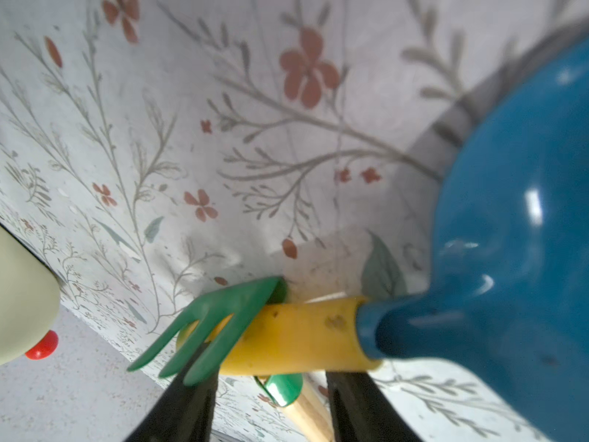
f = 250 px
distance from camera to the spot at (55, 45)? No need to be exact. about 7cm
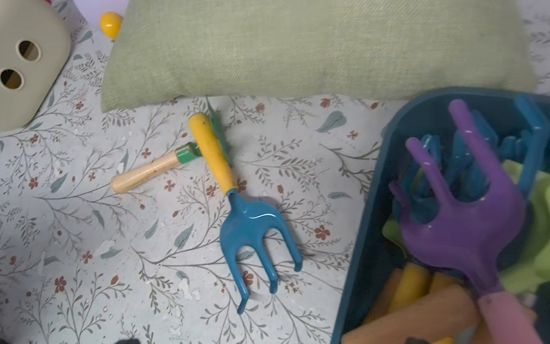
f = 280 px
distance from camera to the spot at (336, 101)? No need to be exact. about 32cm
